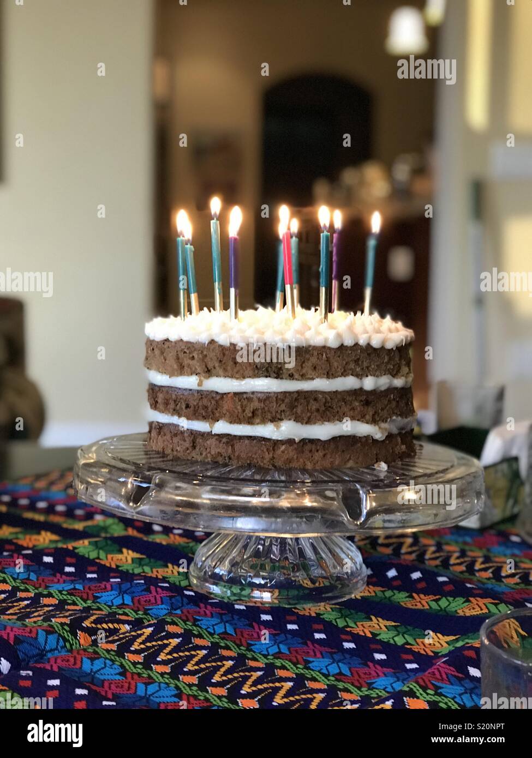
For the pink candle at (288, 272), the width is 0.6 centimetres.
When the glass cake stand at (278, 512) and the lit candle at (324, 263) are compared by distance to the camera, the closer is the glass cake stand.
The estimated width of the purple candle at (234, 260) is 0.7 centimetres.
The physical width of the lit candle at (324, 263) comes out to 0.6 centimetres.
